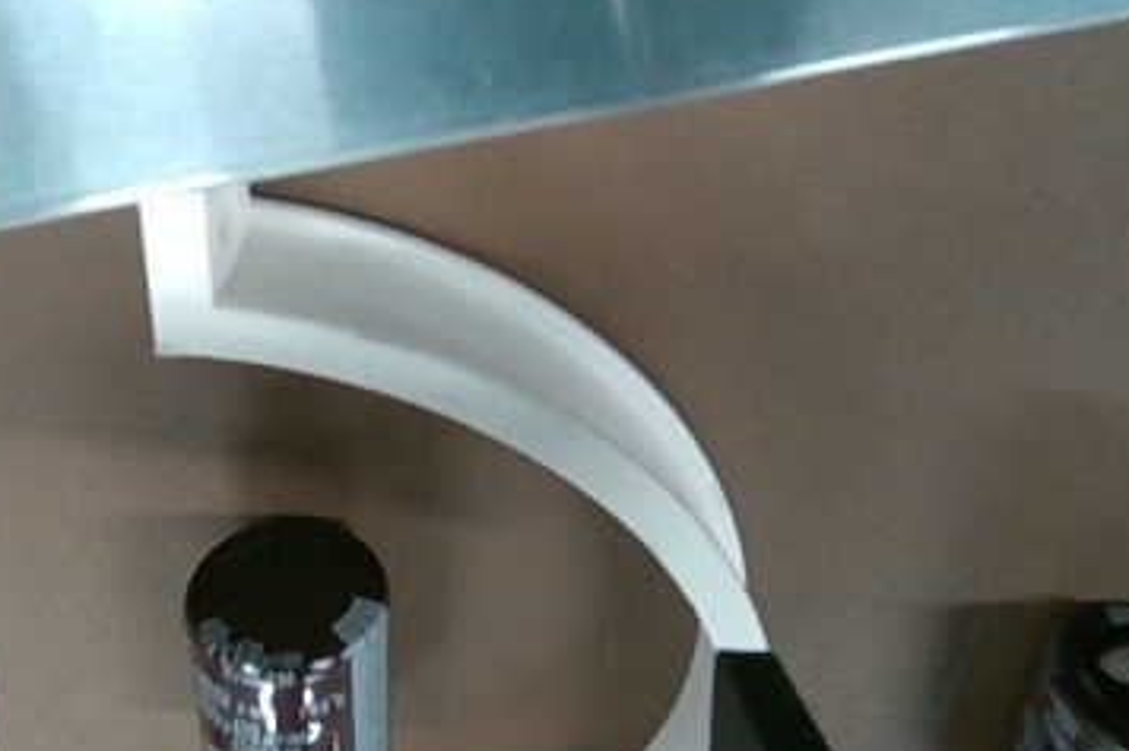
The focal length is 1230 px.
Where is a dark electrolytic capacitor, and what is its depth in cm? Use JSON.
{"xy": [283, 701], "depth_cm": 17.1}
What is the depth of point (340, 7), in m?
0.11
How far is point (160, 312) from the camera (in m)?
0.14
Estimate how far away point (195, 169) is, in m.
0.12
